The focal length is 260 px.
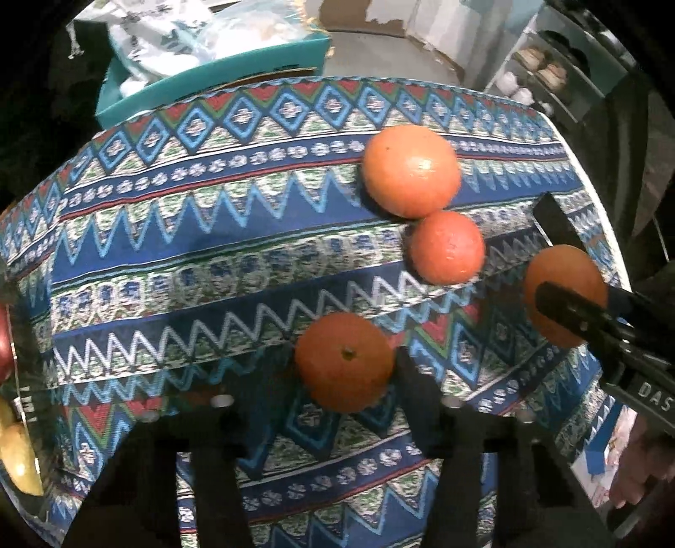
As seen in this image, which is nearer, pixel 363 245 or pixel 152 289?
pixel 152 289

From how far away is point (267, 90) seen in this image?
6.36 inches

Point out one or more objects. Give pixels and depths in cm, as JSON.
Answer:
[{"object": "smaller orange", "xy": [343, 366], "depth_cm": 9.8}, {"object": "small reddish orange", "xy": [446, 247], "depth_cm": 13.1}]

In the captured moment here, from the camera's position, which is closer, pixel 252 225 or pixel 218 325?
pixel 218 325

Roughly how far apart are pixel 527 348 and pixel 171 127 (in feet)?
1.076

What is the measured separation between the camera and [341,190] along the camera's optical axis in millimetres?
169

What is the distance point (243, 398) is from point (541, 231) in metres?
0.275

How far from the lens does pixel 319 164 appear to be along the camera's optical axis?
0.169 metres

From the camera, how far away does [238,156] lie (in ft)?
0.511

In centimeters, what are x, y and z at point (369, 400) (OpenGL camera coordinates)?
(1.4, -5.0, -10.3)

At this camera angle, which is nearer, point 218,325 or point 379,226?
point 218,325

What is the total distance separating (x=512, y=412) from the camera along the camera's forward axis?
0.453 ft

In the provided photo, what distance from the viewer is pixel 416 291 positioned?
16.2 cm

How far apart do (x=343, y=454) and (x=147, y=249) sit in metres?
0.165

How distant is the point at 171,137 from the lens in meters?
0.142

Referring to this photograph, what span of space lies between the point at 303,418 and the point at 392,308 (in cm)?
8.3

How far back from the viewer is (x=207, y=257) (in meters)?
0.136

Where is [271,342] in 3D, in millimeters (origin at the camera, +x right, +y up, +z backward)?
(-34, -31, -134)
